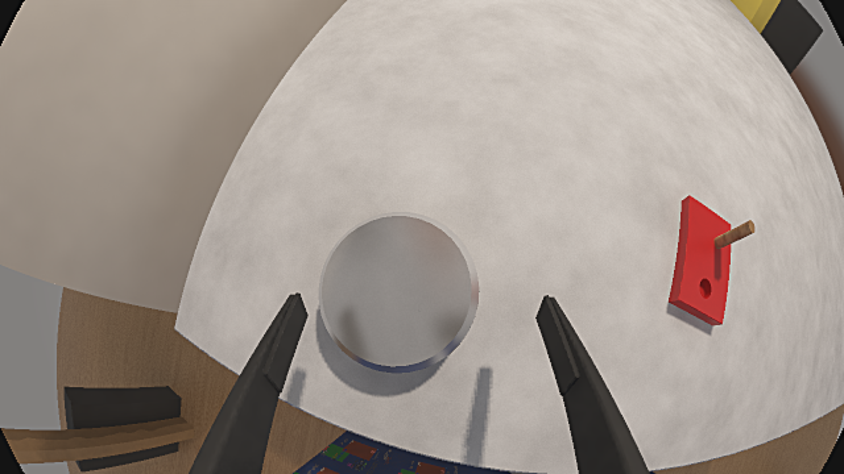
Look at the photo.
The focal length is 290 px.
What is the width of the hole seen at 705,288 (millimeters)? 15
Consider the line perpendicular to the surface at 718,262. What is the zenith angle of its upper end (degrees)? 0
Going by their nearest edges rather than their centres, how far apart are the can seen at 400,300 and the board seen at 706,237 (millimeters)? 143
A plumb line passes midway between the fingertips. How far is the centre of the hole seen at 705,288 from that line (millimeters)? 200
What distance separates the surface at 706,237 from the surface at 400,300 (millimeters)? 229
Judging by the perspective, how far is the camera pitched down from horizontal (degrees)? 71
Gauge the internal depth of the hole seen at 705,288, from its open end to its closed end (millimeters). 7
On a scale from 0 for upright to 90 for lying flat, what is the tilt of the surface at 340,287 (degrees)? 90
